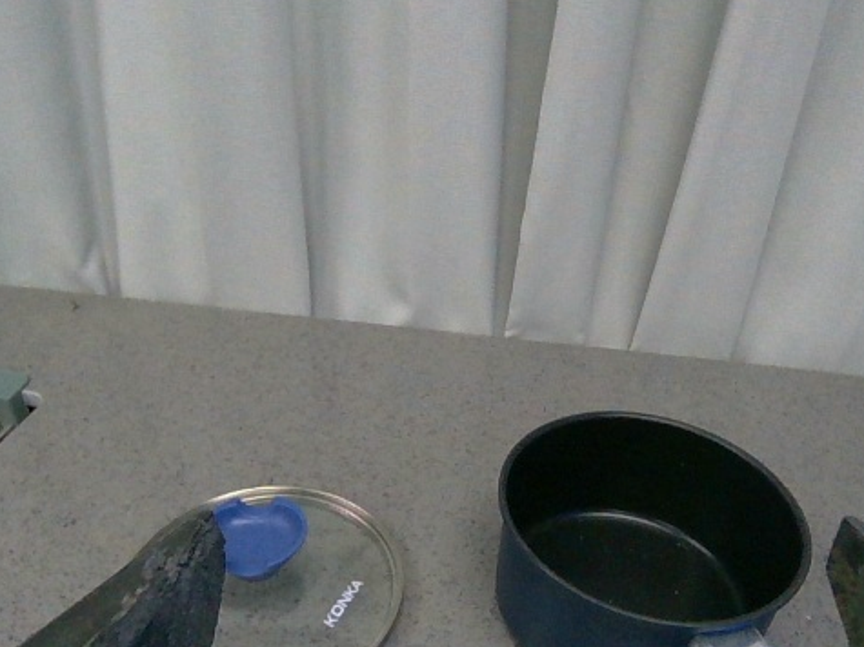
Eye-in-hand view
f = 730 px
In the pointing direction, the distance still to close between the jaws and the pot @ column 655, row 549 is 291 mm.
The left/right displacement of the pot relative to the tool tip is 125 mm right.
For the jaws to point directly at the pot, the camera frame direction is down.
